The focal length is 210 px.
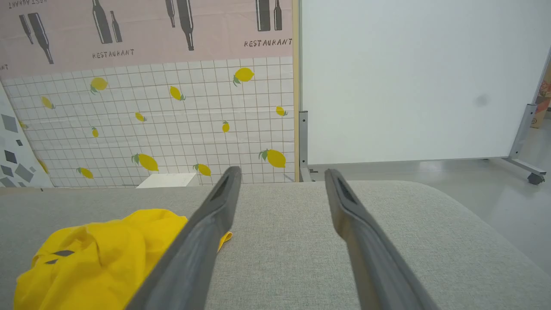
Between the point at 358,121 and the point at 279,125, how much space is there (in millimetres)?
422

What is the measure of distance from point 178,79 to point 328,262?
0.808 metres

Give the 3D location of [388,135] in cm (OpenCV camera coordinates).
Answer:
(56.5, -9.0, 104.5)

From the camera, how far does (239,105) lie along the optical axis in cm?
83.1

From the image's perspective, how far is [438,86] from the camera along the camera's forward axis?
3.102 feet

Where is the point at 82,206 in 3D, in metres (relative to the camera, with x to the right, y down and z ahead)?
(-0.363, 0.100, 0.389)

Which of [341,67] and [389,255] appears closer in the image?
[389,255]

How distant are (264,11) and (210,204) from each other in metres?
0.798

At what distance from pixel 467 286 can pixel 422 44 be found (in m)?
0.991

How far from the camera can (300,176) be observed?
1.021 metres

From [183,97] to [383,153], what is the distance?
978 millimetres

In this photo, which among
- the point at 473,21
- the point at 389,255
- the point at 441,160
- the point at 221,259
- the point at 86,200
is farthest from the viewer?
the point at 441,160

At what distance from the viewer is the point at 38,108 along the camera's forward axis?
86.2 centimetres

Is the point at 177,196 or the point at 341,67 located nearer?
the point at 177,196

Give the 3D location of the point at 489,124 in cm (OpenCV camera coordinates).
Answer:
(106.7, -14.5, 100.4)

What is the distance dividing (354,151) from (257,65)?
646 millimetres

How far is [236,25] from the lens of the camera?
0.723 meters

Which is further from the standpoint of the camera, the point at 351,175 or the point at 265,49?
the point at 351,175

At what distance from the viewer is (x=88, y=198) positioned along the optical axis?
416 millimetres

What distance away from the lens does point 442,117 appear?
100.0 centimetres

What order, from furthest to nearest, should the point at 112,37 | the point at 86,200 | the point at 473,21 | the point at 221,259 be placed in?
the point at 473,21
the point at 112,37
the point at 86,200
the point at 221,259

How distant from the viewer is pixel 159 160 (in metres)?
0.944

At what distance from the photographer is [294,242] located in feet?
0.942
